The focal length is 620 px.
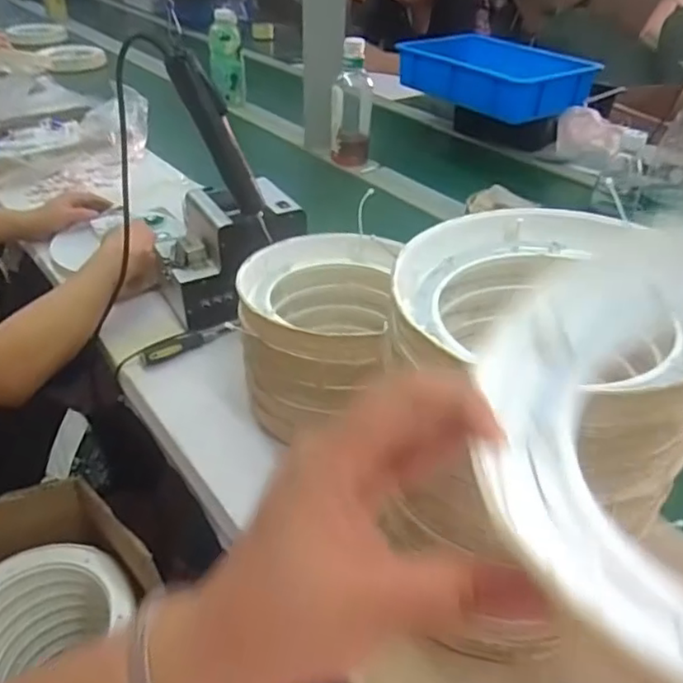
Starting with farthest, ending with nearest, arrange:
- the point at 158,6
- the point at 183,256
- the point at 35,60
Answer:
the point at 158,6 > the point at 35,60 > the point at 183,256

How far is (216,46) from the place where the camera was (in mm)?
1427

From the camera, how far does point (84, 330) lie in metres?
0.760

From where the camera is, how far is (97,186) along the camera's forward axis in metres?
1.167

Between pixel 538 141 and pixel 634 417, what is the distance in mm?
1117

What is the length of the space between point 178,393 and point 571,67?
98.2cm

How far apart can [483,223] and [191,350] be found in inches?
17.31

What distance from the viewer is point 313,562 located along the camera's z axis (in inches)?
7.36

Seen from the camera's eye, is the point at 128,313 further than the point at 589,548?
Yes

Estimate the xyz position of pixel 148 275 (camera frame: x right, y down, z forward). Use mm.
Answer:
(-284, -96, 909)

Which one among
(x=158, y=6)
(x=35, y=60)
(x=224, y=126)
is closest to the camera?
(x=224, y=126)

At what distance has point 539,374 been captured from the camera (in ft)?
0.786

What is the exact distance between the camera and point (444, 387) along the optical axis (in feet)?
0.634

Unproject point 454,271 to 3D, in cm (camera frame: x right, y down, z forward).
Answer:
(8.3, -5.1, 45.4)

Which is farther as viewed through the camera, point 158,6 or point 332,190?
point 158,6

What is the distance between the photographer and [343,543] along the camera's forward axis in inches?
7.40

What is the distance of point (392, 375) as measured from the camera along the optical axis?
19.3cm

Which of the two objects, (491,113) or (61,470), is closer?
(61,470)

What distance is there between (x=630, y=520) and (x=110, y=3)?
2.771 meters

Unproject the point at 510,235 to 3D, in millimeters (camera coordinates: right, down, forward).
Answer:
(131, -82, 481)

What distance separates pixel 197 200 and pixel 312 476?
66.7cm

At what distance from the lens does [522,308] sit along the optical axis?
9.97 inches

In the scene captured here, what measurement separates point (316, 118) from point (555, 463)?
1155 mm
